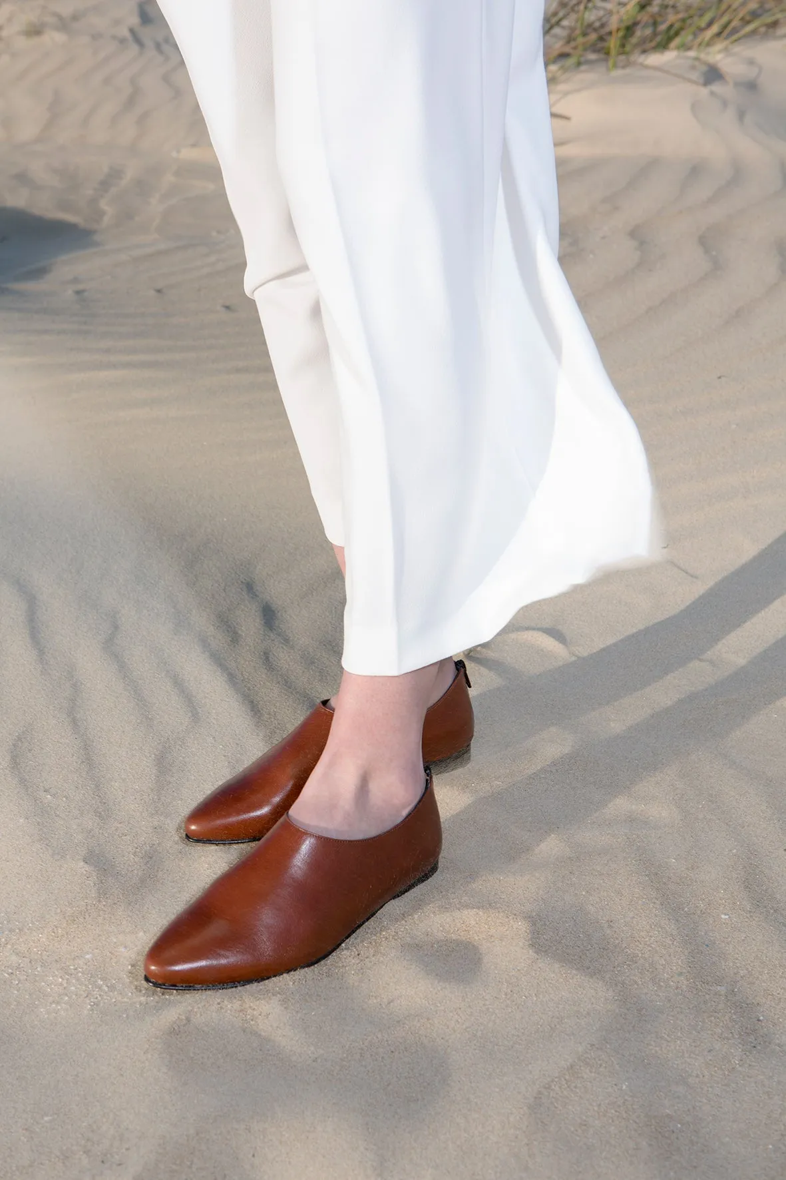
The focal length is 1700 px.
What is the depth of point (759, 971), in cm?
116.0
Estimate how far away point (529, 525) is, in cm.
116.4
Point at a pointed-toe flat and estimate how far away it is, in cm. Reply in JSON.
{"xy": [294, 901], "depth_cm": 117.2}
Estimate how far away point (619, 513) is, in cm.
117.3
